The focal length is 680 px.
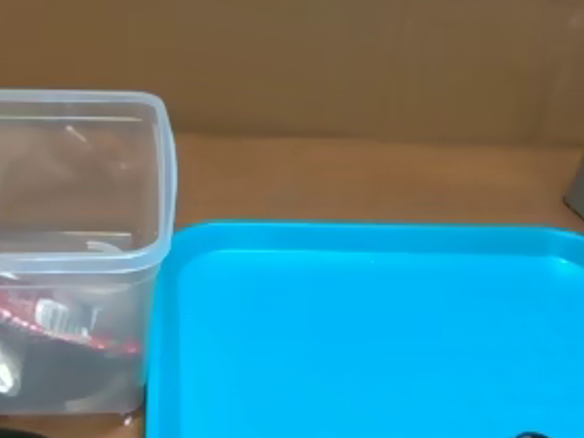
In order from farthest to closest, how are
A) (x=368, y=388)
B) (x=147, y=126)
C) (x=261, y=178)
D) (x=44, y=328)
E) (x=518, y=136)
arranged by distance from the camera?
(x=518, y=136) → (x=261, y=178) → (x=147, y=126) → (x=368, y=388) → (x=44, y=328)

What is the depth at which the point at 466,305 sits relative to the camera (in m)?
0.42

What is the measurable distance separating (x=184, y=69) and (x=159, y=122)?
24.1cm

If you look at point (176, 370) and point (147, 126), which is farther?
point (147, 126)

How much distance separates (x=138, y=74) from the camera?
59.7 centimetres

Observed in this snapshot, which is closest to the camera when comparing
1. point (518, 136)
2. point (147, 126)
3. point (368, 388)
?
point (368, 388)

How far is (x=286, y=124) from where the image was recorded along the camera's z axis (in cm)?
63.5

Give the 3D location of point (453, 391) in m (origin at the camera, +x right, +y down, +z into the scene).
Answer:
(0.079, 0.087, 0.358)

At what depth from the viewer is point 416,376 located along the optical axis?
1.193 ft

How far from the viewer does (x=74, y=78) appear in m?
0.59

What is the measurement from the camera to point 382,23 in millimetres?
594

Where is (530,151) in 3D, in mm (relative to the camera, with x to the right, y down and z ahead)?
(212, -62, 659)

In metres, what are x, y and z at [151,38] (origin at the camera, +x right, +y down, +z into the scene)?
(-0.124, -0.158, 0.582)

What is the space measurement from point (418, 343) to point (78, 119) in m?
0.24

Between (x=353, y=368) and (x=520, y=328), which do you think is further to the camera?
(x=520, y=328)

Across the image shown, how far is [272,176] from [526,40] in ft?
0.83

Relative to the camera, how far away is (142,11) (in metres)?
0.57

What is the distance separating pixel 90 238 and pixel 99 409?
0.525ft

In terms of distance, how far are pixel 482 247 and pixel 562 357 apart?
10.3 cm

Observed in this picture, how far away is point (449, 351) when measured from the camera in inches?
15.20

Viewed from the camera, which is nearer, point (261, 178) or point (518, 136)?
point (261, 178)

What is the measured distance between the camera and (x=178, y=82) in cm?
60.5

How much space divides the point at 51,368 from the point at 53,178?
16.9cm
